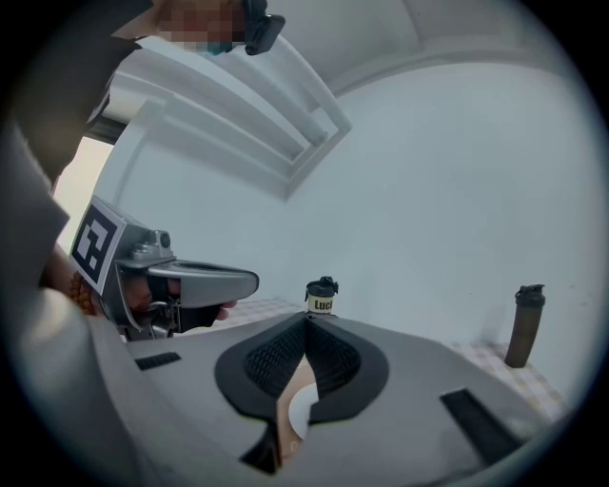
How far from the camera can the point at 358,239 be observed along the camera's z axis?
2.129 ft

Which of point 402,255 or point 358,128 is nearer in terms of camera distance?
point 402,255

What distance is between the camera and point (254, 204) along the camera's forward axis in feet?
2.86

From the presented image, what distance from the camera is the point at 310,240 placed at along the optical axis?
32.82 inches

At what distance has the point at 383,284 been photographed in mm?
538

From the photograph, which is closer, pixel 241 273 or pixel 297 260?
pixel 241 273

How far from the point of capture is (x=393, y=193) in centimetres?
56.9

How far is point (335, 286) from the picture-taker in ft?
1.45

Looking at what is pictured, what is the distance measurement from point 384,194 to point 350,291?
47.6 cm

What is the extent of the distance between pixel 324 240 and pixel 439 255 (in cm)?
53.0

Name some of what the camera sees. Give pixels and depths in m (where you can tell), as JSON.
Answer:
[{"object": "cup", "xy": [322, 296], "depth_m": 0.423}, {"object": "tall brown bottle", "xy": [525, 323]}]

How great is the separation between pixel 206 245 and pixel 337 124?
3.477 ft

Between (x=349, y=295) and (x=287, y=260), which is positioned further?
(x=287, y=260)

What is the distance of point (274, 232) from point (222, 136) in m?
0.72

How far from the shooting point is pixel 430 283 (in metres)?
0.42

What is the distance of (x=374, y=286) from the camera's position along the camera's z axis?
562 millimetres

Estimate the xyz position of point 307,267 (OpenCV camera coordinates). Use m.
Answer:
(0.013, 0.145, 0.813)

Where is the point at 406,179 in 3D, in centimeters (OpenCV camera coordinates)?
(45.3, -28.3, 53.4)
